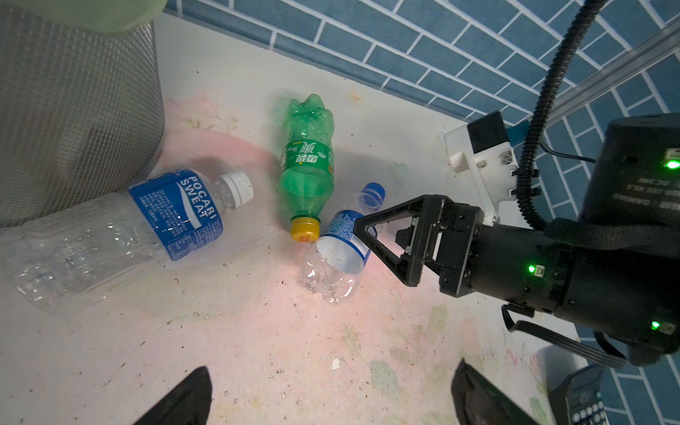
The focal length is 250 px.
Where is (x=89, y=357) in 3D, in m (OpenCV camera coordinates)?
(-0.194, 0.104, 0.174)

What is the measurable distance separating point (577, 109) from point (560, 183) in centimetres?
15.5

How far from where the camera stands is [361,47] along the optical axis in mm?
435

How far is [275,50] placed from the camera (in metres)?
0.41

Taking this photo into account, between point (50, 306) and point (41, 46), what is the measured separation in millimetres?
175

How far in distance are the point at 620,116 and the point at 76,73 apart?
2.720 ft

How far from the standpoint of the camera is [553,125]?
642mm

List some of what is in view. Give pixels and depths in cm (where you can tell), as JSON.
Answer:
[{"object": "green bottle", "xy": [306, 164], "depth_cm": 26.0}, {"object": "clear white-capped bottle", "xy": [113, 236]}]

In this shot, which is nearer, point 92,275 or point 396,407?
point 92,275

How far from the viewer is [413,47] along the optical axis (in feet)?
1.48

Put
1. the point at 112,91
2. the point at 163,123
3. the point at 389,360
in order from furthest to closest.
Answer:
the point at 389,360
the point at 163,123
the point at 112,91

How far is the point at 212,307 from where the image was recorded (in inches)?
8.83

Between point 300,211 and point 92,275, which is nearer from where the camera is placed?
point 92,275

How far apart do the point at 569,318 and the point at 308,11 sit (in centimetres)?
44.3

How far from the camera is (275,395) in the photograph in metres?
0.22

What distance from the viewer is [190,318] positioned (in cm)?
21.3

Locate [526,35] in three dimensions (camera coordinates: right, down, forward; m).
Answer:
(0.316, -0.279, 0.459)

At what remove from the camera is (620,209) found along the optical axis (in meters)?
0.14
